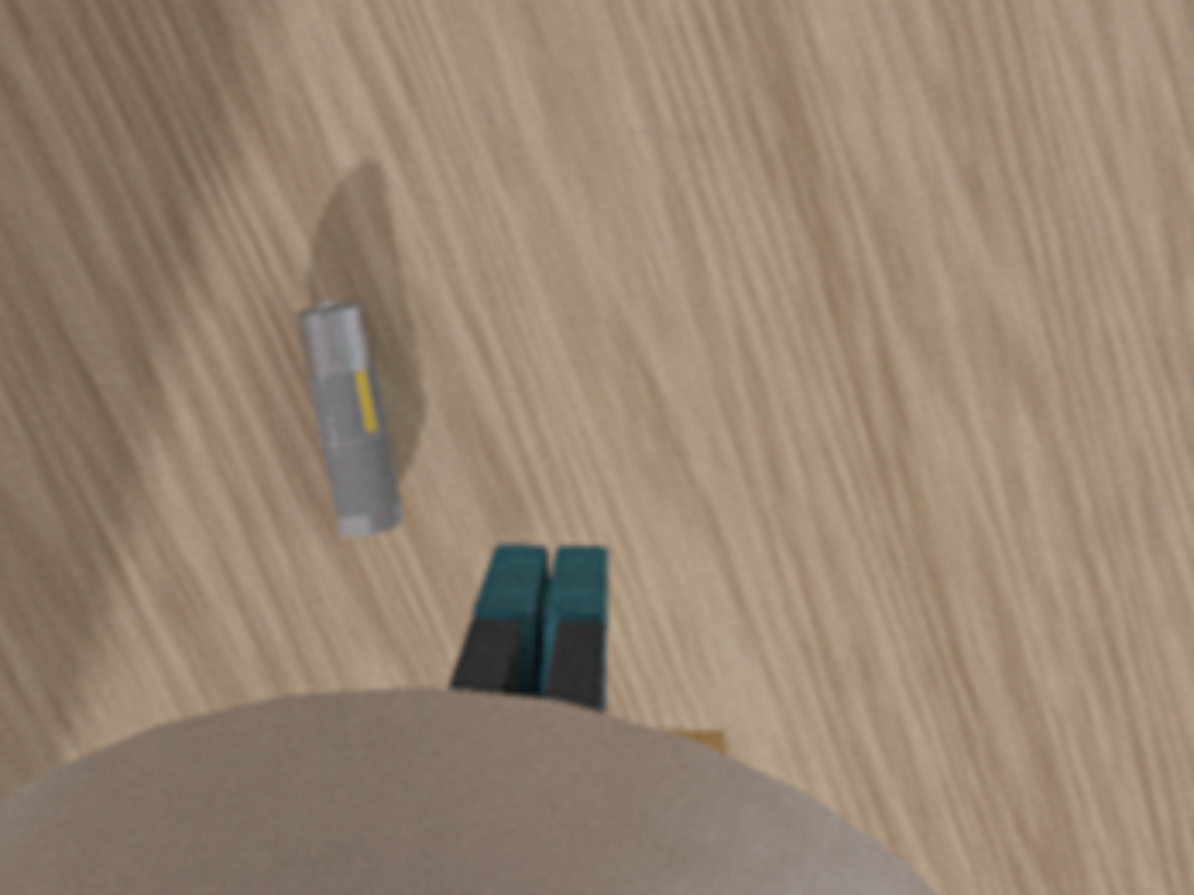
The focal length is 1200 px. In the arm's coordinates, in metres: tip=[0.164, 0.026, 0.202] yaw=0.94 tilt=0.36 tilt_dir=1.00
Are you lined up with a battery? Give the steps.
Battery: pixel (351, 416)
Going straight down, the gripper lands at: (402, 443)
Offset right in the image ≈ -0.012 m
Offset up in the image ≈ 0.010 m
Image right, in the arm's axes = (cos(yaw), sin(yaw)) = (cos(0.94), sin(0.94)) = (0.590, 0.808)
Image up, in the arm's axes = (-sin(yaw), cos(yaw)) = (-0.808, 0.590)
Move = offset right × image right + offset up × image up = -0.012 × (0.590, 0.808) + 0.010 × (-0.808, 0.590) = (-0.015, -0.004) m
Target = tip + move = (0.164, 0.026) + (-0.015, -0.004) = (0.149, 0.022) m
Length of the move = √((-0.015)² + (-0.004)²) = 0.016 m
Lined up (within 0.02 m)? 0.016 < 0.02, so yes
